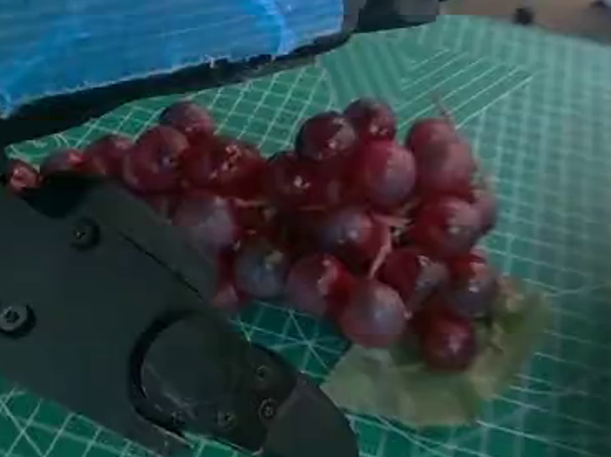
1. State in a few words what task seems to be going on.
Picking up a bunch of grapes
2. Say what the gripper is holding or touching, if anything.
The gripper's jaws are around or very near the left end of a bunch of red grapes.
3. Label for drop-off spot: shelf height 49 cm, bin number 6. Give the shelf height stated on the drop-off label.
49 cm
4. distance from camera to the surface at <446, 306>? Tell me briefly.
187 millimeters or so.
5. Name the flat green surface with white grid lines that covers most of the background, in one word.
Mat
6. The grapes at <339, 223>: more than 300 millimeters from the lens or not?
no
